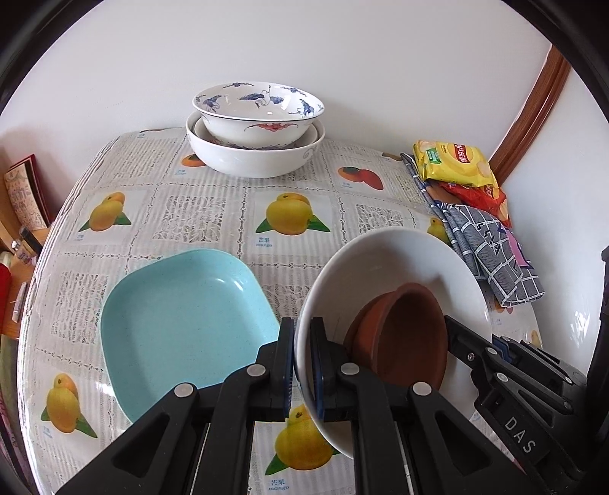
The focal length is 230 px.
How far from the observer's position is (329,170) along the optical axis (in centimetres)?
35.0

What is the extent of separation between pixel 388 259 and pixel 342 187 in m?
0.232

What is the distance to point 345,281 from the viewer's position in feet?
0.379

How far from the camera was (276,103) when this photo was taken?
0.317m

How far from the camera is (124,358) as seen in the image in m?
0.140

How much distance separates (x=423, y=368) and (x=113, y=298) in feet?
0.750

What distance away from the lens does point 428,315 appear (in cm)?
11.8

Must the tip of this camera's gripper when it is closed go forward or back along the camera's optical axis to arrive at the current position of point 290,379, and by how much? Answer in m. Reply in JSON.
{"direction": "back", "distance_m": 0.052}

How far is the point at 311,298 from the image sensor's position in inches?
3.59

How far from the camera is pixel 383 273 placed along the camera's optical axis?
5.10 inches

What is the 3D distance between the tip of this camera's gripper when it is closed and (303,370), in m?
0.049

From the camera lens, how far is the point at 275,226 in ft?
0.859

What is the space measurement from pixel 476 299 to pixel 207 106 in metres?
0.376

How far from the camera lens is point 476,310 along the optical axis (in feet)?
0.378

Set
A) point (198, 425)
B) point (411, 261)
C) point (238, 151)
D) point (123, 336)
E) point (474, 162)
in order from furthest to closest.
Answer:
point (474, 162) → point (238, 151) → point (123, 336) → point (411, 261) → point (198, 425)

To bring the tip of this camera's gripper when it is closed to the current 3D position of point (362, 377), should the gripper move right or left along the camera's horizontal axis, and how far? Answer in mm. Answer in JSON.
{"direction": "right", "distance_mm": 22}

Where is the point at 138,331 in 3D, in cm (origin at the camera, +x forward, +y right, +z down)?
(16.2, -14.1, 5.8)

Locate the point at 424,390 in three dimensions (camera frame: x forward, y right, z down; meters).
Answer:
(0.063, 0.042, 0.043)

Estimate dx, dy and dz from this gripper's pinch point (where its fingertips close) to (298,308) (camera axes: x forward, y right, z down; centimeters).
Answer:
(8.8, -0.2, 0.6)

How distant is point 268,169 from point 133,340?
0.233m

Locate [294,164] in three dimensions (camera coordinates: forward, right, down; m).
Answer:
(0.273, -0.008, -0.125)

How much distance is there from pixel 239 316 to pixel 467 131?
2.134 feet

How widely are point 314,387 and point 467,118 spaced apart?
645 millimetres

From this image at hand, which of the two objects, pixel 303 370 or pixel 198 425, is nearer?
pixel 198 425

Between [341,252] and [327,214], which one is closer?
[341,252]

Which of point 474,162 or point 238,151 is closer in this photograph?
point 238,151

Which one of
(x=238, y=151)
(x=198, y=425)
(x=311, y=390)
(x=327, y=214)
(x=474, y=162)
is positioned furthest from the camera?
(x=474, y=162)
